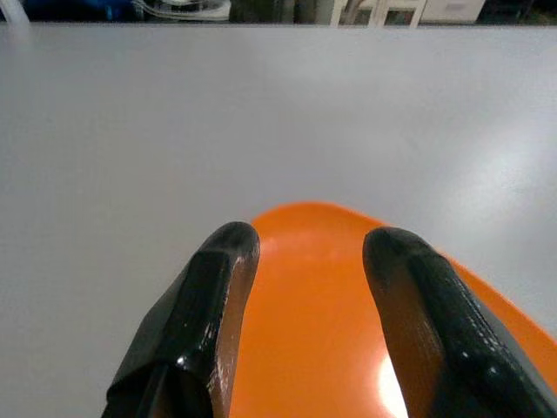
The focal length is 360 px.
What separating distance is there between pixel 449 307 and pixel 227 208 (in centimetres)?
23.1

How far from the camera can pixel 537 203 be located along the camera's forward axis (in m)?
0.336

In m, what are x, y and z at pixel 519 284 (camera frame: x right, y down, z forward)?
(0.171, 0.055, 0.255)

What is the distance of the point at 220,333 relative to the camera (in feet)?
0.206

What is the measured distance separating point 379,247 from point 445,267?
0.023m

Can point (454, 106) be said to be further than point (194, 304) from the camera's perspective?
Yes

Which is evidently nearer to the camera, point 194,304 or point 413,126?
point 194,304

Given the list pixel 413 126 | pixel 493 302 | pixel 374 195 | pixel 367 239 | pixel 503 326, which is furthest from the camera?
pixel 413 126

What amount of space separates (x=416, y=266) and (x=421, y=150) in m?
0.347

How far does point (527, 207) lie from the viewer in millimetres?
330

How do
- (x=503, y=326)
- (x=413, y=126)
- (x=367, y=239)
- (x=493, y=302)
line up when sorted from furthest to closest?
(x=413, y=126), (x=493, y=302), (x=367, y=239), (x=503, y=326)

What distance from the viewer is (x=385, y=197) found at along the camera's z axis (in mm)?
316

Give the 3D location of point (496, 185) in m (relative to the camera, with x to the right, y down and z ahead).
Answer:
(0.215, -0.023, 0.354)

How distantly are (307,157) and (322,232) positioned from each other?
0.387ft

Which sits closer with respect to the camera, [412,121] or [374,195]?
[374,195]

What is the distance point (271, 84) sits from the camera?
1.561 feet

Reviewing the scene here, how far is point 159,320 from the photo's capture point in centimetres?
6.4

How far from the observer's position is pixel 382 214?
29.7 centimetres

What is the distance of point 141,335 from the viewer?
0.064m

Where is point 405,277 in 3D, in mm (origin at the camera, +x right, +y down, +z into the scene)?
(26, 15, 75)

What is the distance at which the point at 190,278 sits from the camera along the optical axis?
0.071 metres

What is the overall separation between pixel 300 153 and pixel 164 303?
0.299 meters

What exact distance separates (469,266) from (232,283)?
244mm
